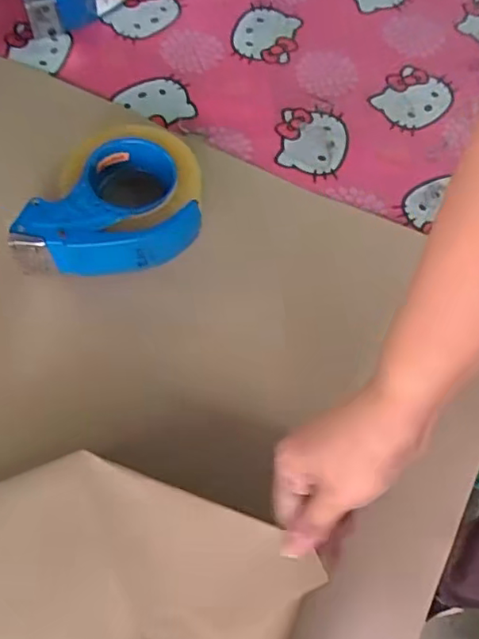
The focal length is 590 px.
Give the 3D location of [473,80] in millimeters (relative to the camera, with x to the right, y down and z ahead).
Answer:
(253, -258, 637)

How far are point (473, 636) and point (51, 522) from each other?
98.9 cm

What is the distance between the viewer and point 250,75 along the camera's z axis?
63.2 centimetres

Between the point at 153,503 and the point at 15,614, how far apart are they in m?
0.110

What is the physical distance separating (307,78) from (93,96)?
0.743 feet

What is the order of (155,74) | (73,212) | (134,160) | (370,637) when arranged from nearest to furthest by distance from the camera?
(370,637) < (73,212) < (134,160) < (155,74)

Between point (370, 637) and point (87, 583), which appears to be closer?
point (87, 583)

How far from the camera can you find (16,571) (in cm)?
38.7

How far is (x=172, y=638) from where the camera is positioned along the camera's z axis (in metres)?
0.368

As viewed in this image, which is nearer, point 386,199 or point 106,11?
point 386,199

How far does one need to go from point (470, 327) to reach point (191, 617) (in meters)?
0.248

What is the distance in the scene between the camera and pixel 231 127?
60.3 centimetres

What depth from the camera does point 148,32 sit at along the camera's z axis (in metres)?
0.652

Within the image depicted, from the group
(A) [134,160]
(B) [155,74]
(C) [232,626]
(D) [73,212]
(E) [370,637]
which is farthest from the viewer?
(B) [155,74]

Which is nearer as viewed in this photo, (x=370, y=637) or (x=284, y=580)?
(x=284, y=580)

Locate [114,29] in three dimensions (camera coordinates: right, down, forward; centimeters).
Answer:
(-13.8, -32.0, 64.9)

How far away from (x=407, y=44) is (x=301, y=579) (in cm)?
56.7

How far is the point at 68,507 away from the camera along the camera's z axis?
0.398m

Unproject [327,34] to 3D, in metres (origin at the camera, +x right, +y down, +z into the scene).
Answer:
(0.097, -0.315, 0.652)

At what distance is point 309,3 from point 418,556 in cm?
59.2

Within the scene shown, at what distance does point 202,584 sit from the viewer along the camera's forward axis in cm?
37.9

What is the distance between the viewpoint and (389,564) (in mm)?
454

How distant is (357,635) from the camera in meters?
0.428
